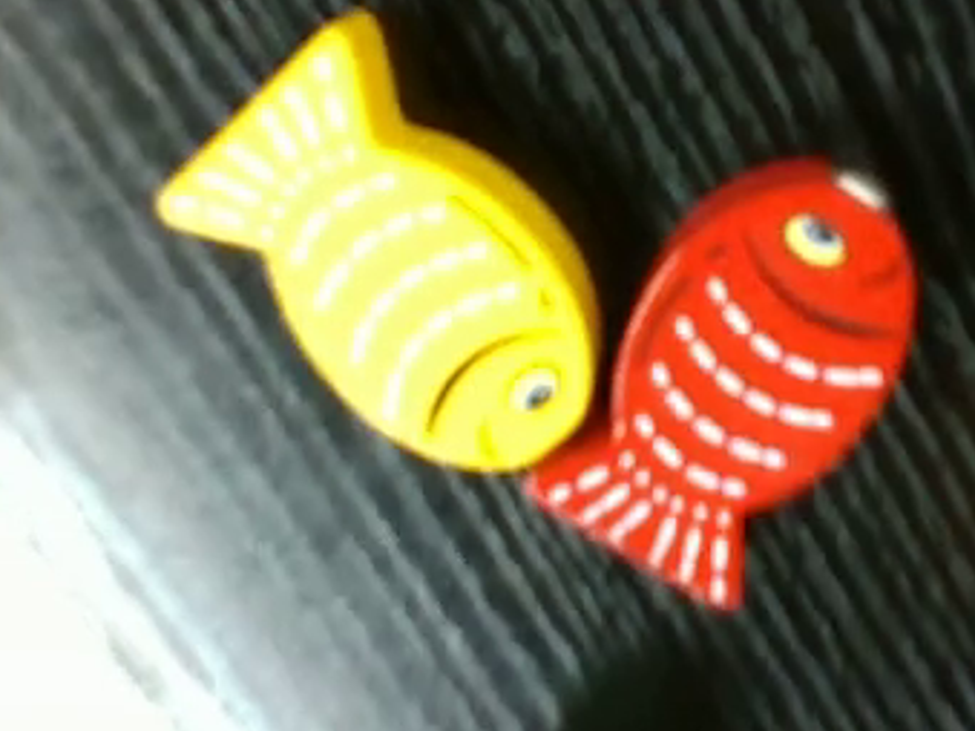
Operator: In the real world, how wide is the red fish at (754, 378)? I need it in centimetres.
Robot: The red fish at (754, 378): about 2.4 cm.
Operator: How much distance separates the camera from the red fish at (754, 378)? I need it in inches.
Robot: Around 6.2 in.
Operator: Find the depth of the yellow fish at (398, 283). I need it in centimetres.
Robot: Around 15.4 cm.
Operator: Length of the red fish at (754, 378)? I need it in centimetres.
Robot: Best guess, 4.2 cm.
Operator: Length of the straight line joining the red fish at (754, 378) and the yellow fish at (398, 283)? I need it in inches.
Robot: It's about 1.3 in.
